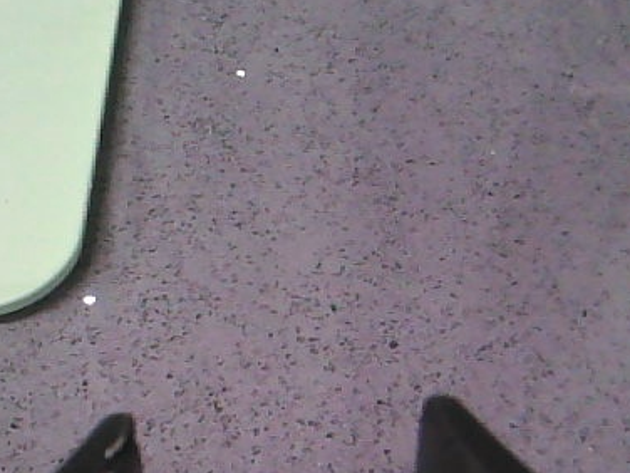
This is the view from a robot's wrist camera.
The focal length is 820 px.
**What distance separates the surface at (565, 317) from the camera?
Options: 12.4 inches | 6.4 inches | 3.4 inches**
12.4 inches

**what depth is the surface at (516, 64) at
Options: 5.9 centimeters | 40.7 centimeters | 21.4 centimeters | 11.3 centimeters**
40.7 centimeters

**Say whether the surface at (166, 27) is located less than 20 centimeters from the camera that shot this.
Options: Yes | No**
No

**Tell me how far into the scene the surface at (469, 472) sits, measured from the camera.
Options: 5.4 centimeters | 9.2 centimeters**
9.2 centimeters

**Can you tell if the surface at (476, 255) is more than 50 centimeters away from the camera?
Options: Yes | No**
No

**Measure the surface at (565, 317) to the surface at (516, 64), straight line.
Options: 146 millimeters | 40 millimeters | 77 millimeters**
146 millimeters

